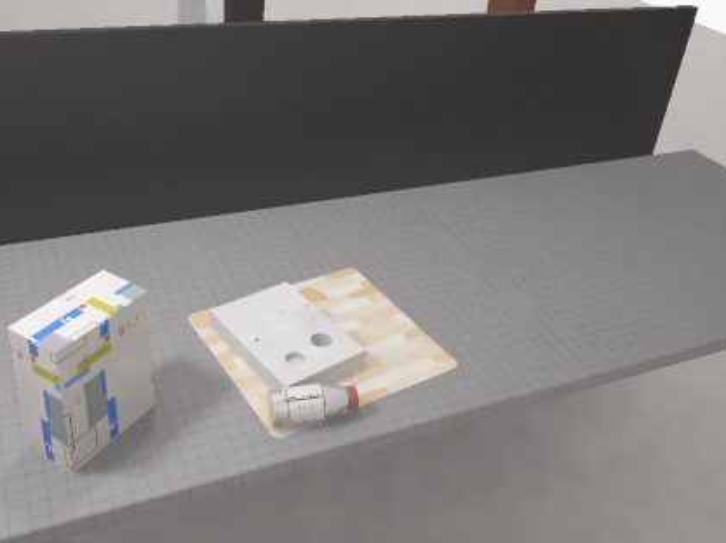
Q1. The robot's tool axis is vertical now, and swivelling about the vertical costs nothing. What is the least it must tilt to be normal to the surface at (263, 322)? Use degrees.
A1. 0 deg

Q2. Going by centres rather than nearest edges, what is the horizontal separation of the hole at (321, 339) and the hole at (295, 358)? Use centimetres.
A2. 5.5 cm

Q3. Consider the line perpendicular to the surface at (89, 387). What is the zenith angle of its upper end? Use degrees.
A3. 90 deg

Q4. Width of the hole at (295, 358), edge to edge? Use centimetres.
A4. 2.8 cm

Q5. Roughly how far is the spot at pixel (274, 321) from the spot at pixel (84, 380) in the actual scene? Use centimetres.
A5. 32.1 cm

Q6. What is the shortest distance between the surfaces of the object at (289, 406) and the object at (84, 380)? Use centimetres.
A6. 14.3 cm

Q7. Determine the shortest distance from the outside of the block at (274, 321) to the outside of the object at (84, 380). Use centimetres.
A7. 13.8 cm

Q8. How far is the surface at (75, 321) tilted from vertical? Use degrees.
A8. 90 deg

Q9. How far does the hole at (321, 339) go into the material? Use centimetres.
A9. 2.0 cm

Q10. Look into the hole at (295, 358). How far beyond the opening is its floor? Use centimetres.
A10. 1.1 cm

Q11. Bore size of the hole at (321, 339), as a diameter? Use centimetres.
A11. 3.1 cm

